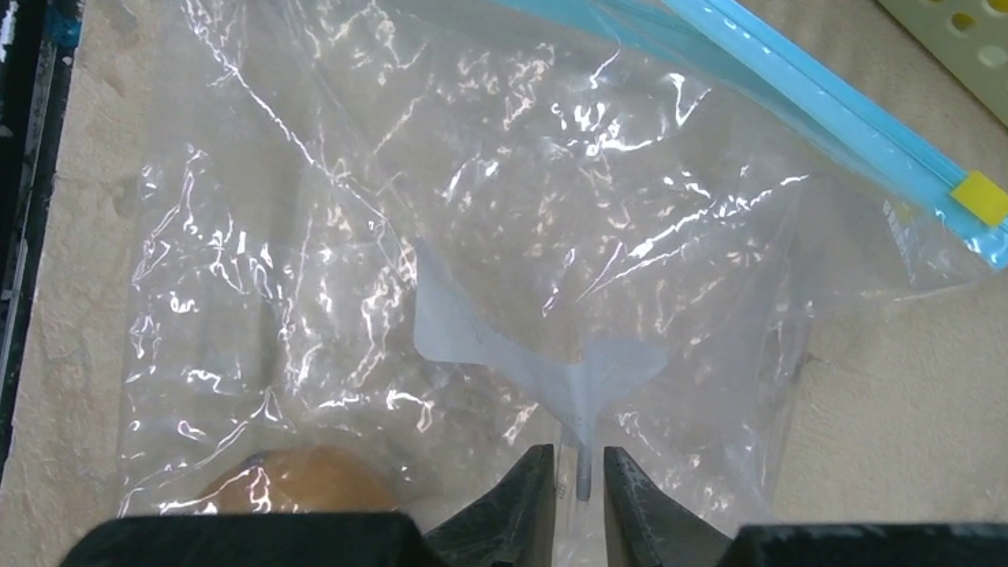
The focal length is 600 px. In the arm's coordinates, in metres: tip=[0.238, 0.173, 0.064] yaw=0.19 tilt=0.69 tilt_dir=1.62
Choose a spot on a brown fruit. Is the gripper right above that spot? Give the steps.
Brown fruit: at (314, 478)
Where the gripper would land: (560, 405)
Error right in the picture ≈ -0.075 m
Error up in the picture ≈ -0.016 m
Picture right, in the arm's axes = (cos(yaw), sin(yaw)) = (cos(0.19), sin(0.19)) = (0.982, 0.189)
Picture up, in the arm's axes = (-sin(yaw), cos(yaw)) = (-0.189, 0.982)
Move = error right × picture right + error up × picture up = -0.075 × (0.982, 0.189) + (-0.016) × (-0.189, 0.982) = (-0.071, -0.030) m
New position = tip + move = (0.238, 0.173) + (-0.071, -0.030) = (0.167, 0.143) m
Length of the move = √((-0.071)² + (-0.030)²) = 0.077 m
Lined up (within 0.02 m)? 0.077 ≥ 0.02, so no
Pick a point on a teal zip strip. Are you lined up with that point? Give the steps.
Teal zip strip: at (716, 37)
Where the gripper would land: (560, 405)
Error right in the picture ≈ 0.034 m
Error up in the picture ≈ 0.101 m
Picture right, in the arm's axes = (cos(yaw), sin(yaw)) = (cos(0.19), sin(0.19)) = (0.982, 0.189)
Picture up, in the arm's axes = (-sin(yaw), cos(yaw)) = (-0.189, 0.982)
Move = error right × picture right + error up × picture up = 0.034 × (0.982, 0.189) + 0.101 × (-0.189, 0.982) = (0.014, 0.106) m
New position = tip + move = (0.238, 0.173) + (0.014, 0.106) = (0.252, 0.279) m
Length of the move = √(0.014² + 0.106²) = 0.107 m
Lined up (within 0.02 m)? 0.107 ≥ 0.02, so no
